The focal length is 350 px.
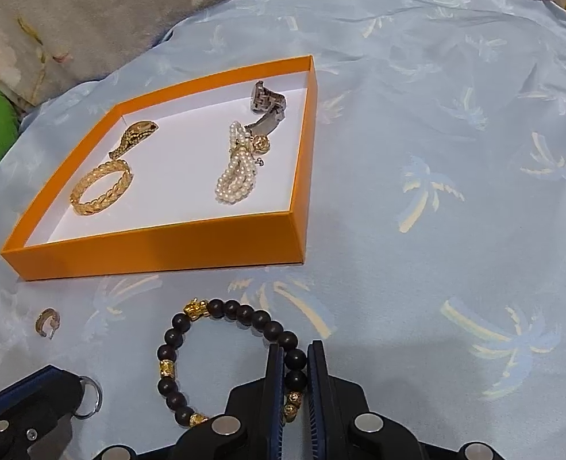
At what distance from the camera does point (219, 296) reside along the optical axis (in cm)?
16.0

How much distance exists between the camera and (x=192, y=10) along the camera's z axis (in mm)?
428

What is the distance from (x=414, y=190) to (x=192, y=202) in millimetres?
132

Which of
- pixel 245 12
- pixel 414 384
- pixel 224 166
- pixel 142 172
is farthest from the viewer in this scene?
pixel 245 12

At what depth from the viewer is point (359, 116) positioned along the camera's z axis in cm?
24.8

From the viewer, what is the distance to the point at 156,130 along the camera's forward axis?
1.040ft

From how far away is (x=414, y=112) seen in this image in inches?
9.41

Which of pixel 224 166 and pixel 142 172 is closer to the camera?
pixel 224 166

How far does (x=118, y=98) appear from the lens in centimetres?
39.7

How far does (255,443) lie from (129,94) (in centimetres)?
43.6

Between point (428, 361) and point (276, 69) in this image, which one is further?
point (276, 69)

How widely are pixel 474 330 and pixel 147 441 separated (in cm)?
13.6

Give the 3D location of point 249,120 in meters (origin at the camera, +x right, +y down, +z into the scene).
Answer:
(-0.027, -0.090, 0.282)

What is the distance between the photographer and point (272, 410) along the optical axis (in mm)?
80

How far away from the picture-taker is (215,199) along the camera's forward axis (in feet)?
0.702

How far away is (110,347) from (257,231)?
0.092 metres

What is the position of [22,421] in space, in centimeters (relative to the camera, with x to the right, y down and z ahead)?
(-10.1, 6.9, 9.3)
